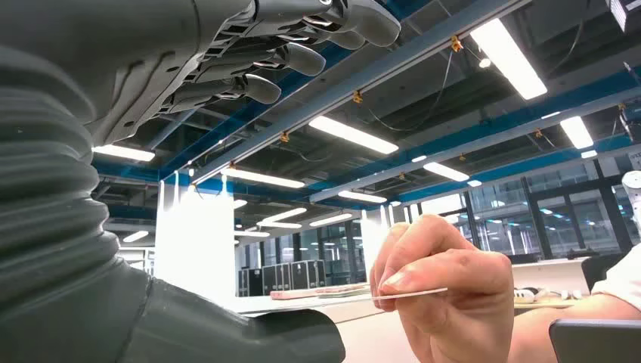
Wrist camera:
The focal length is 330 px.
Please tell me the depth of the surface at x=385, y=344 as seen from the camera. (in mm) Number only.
318
